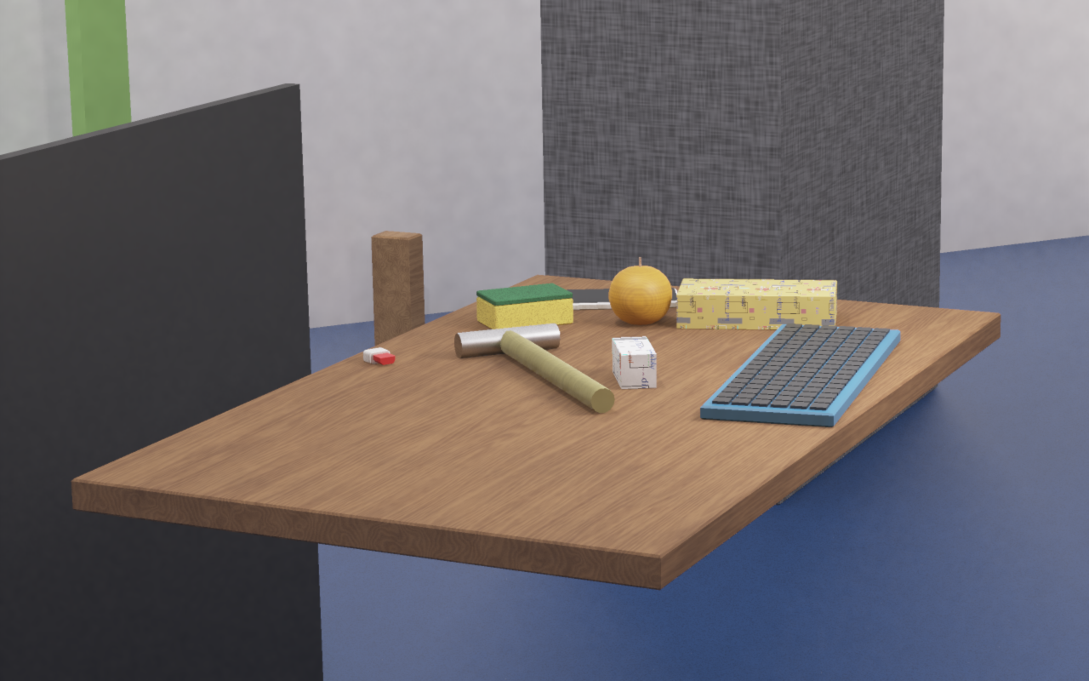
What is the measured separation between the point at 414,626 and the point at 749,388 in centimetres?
141.6

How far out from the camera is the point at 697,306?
115.17 inches

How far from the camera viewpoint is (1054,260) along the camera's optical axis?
6381 mm

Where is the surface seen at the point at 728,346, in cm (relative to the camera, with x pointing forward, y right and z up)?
(284.8, 19.7, -0.7)

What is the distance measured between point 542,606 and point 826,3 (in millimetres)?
1172

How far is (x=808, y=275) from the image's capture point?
4.50 m

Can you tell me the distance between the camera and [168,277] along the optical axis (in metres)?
3.11

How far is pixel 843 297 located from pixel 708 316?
178.0 cm

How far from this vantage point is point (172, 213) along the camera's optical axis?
122.08 inches

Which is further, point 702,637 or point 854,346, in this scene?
point 702,637

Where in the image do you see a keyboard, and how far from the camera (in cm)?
(802, 375), 265.1 cm

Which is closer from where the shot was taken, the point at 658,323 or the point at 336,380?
the point at 336,380

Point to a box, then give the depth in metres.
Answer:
[634, 363], 2.672 metres

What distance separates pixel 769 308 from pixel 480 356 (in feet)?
1.08

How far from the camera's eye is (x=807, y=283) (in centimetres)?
297.0

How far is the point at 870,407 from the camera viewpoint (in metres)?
2.60

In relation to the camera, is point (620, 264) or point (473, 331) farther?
point (620, 264)

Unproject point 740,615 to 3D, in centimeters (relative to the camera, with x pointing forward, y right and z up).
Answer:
(394.2, 29.0, -40.5)

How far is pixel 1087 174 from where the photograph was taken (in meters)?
6.64
